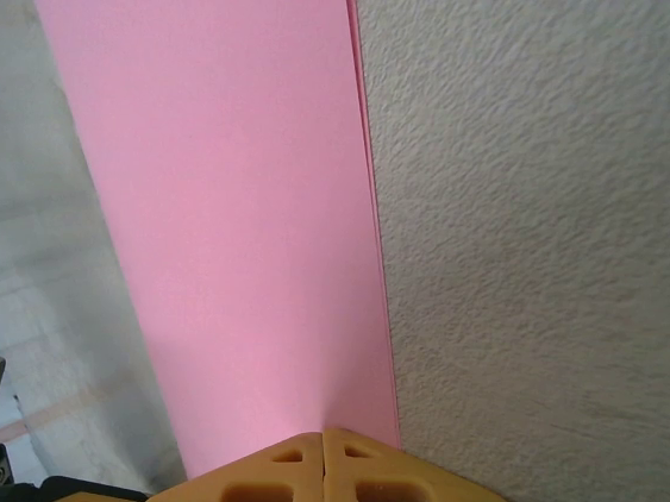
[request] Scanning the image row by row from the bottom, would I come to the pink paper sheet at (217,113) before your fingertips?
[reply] no
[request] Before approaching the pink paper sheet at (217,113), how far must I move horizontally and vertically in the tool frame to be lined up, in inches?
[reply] left 0.8in, up 2.4in
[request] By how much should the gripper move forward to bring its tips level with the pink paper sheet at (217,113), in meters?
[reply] 0.018m
